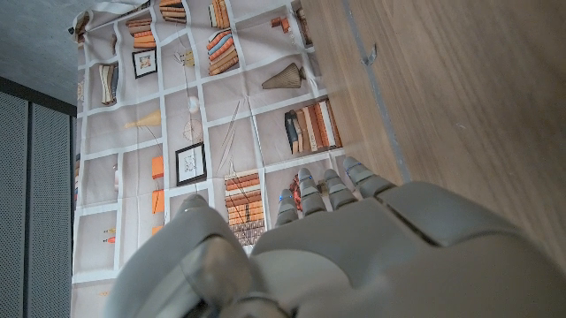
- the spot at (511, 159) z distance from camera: 12 cm
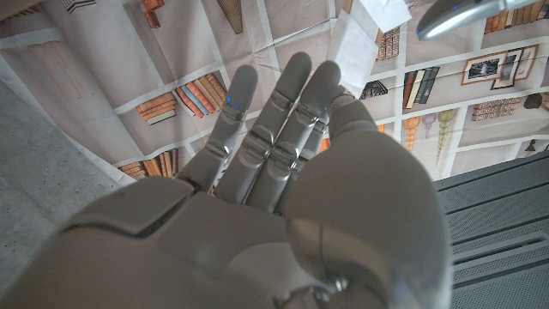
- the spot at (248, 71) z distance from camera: 11 cm
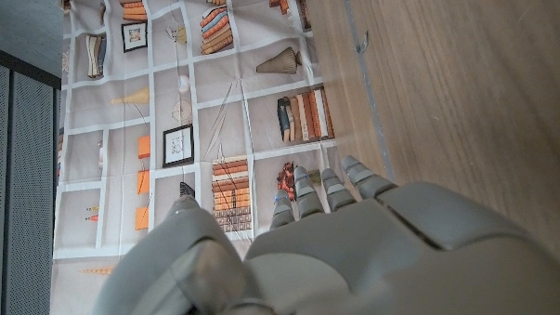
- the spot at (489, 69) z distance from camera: 12 cm
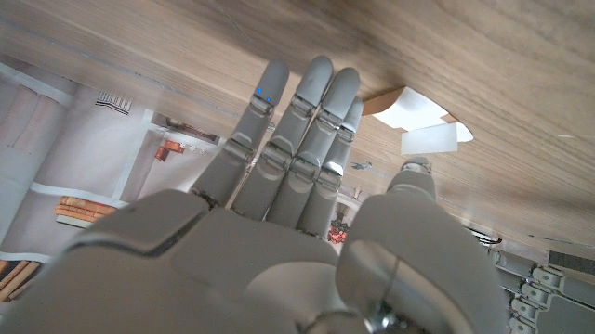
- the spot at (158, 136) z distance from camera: 55 cm
